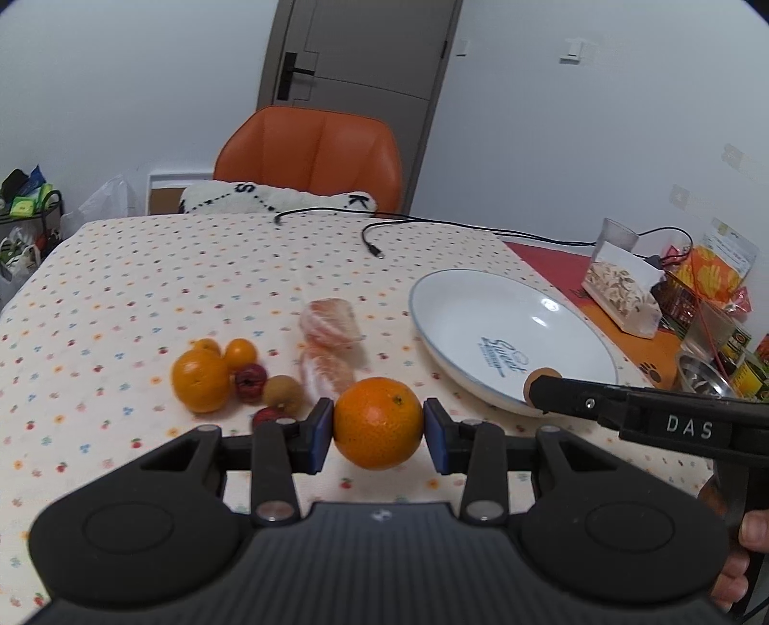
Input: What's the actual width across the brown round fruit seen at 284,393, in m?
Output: 0.026 metres
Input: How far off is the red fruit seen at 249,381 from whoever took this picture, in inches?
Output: 8.5 inches
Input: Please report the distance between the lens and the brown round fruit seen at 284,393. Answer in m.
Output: 0.209 metres
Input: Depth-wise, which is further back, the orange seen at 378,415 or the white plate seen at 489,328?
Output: the white plate
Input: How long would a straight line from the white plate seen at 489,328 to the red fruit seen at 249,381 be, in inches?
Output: 9.5 inches
